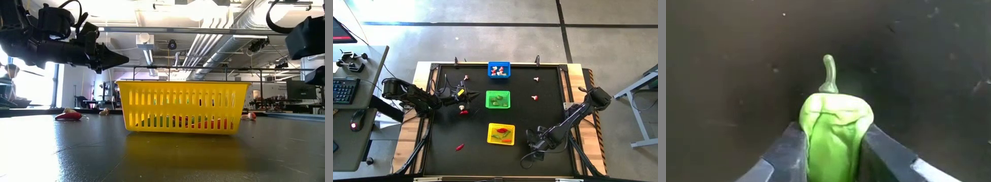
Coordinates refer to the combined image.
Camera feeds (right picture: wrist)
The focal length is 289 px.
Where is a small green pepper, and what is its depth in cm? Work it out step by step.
Position in the image: (833, 143)
Opposite edges: (799, 121), (861, 139)
Apparent size = √((861 − 799)² + (139 − 121)²) = 65 px
True size ≈ 2.1 cm
Distance = focal length × true size ÷ apparent size = 289 × 2.1 ÷ 65 = 9.3 cm
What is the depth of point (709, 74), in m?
0.12
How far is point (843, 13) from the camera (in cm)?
10.8
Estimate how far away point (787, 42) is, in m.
0.11
